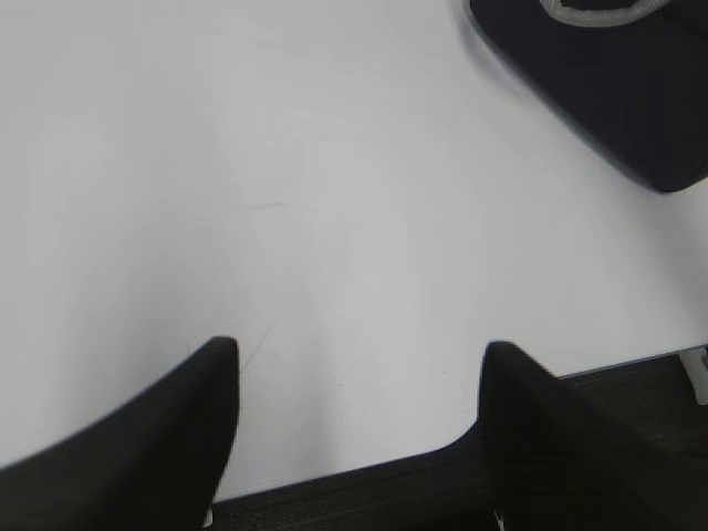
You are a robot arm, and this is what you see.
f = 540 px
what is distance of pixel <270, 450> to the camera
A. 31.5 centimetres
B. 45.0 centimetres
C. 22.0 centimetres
A.
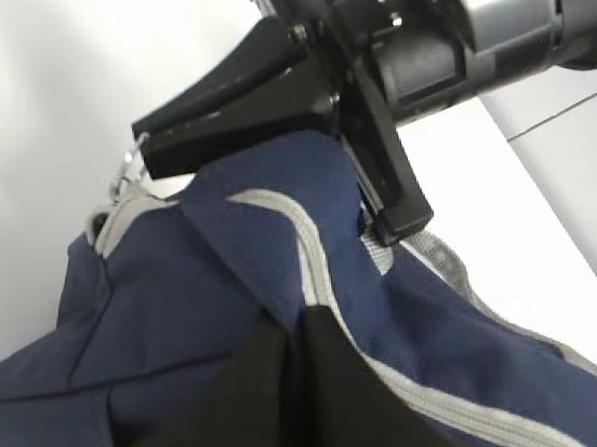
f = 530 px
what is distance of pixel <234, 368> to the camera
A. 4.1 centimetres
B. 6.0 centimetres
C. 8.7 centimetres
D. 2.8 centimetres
C.
